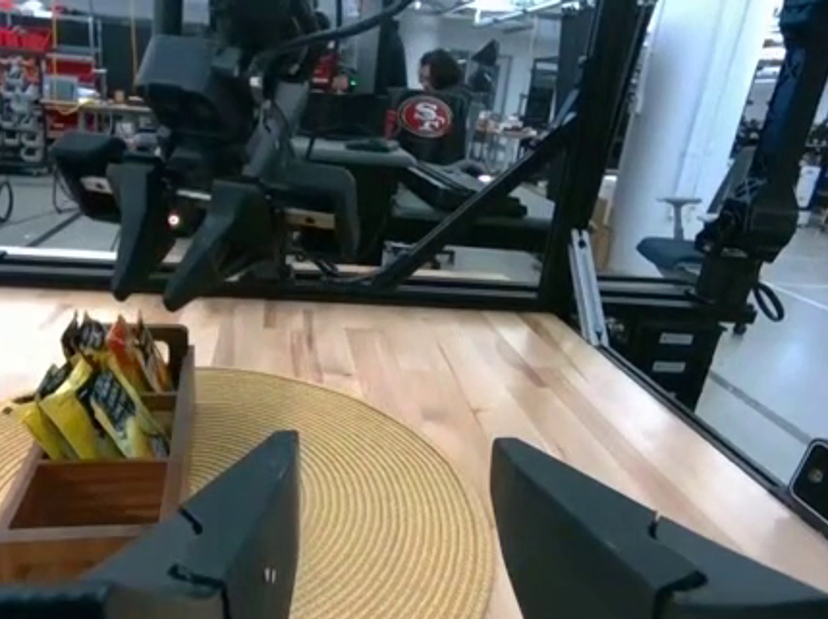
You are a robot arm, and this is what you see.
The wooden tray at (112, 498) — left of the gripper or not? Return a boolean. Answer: True
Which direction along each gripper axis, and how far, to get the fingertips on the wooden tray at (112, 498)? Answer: 112 mm to the left, 95 mm down, 134 mm forward
